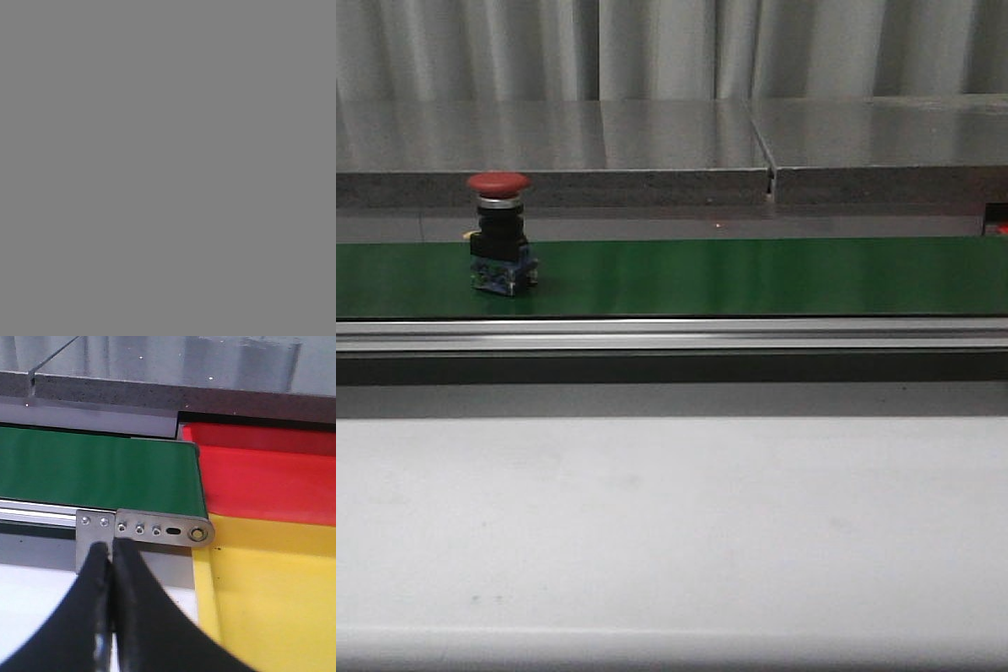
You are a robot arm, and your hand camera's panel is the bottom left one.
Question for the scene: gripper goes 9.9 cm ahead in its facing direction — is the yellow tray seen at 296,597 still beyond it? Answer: Yes.
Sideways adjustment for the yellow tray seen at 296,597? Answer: Right: 15.5 cm.
